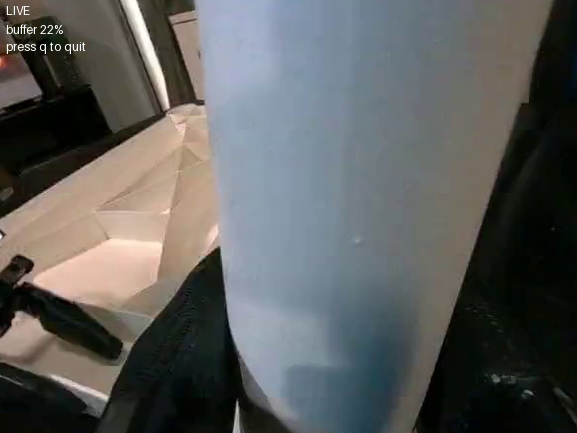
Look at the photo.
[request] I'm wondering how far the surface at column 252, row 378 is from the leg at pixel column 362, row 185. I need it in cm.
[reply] Around 4.4 centimeters.
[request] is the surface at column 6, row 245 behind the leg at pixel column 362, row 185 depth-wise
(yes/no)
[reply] yes
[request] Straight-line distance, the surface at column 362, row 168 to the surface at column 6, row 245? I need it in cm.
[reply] It comes to 42.2 centimeters.
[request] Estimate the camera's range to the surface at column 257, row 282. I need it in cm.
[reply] Around 6.1 centimeters.
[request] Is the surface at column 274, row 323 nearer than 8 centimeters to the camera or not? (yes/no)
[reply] yes
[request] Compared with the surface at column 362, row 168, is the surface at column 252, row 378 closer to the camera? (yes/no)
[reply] no
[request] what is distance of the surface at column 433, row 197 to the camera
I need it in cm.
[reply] That's 5.0 centimeters.
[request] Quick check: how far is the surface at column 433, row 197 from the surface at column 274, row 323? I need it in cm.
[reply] Roughly 3.1 centimeters.
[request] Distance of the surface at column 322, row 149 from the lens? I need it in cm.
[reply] The surface at column 322, row 149 sits about 4.8 centimeters away.
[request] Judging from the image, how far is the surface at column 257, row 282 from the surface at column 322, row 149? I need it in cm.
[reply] About 2.4 centimeters.
